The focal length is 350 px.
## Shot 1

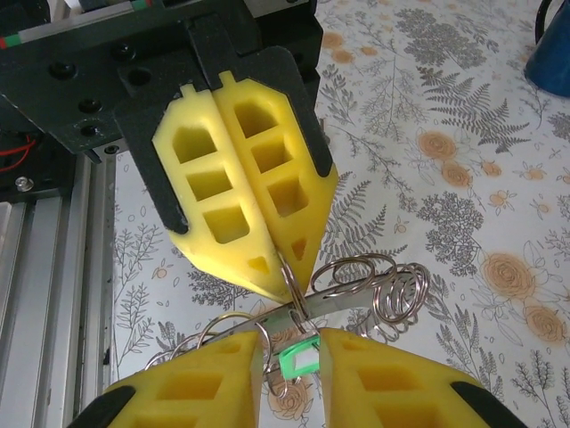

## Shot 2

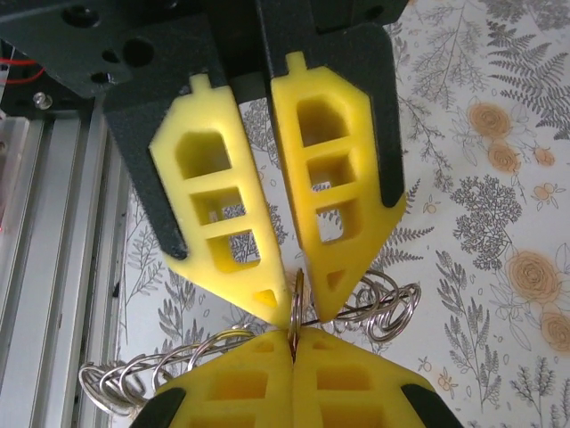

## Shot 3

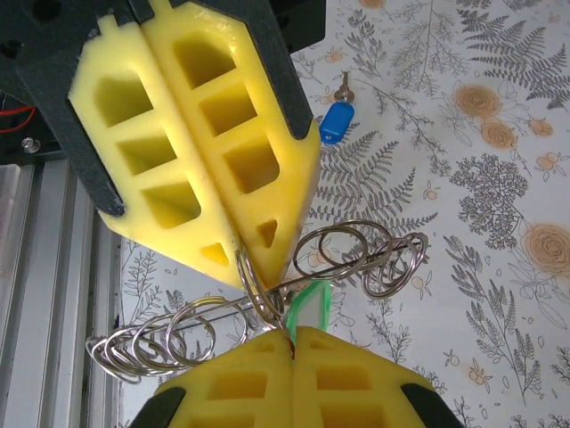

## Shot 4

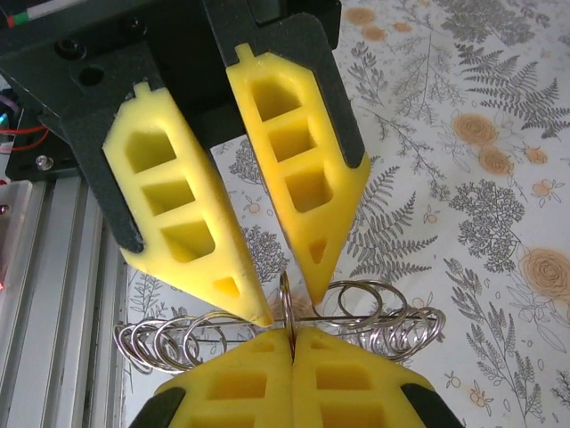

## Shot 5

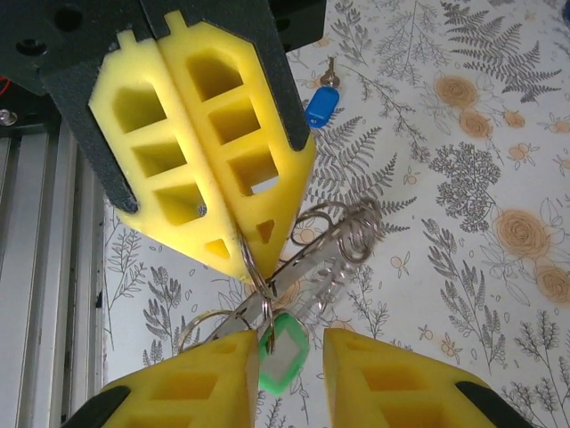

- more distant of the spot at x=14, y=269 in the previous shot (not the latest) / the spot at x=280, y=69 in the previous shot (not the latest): spot at x=14, y=269 in the previous shot (not the latest)
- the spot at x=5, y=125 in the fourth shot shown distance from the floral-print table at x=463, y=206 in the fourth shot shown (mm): 426
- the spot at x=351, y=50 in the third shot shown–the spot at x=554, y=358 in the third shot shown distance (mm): 308
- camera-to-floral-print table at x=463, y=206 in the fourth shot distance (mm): 285
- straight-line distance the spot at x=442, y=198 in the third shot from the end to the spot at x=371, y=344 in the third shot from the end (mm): 126
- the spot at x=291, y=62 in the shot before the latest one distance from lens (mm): 85
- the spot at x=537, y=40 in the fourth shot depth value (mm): 403
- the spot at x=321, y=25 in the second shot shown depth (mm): 69
